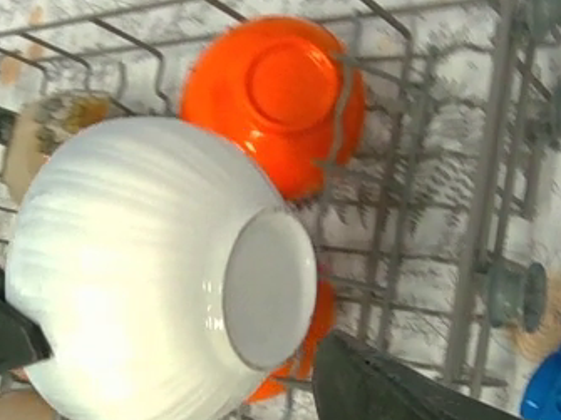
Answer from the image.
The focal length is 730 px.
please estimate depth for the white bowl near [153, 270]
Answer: 8.4 inches
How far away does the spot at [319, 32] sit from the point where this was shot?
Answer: 16.5 inches
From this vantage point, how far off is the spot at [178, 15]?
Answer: 22.6 inches
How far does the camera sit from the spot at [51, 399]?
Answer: 9.0 inches
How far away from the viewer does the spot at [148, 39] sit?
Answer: 23.2 inches
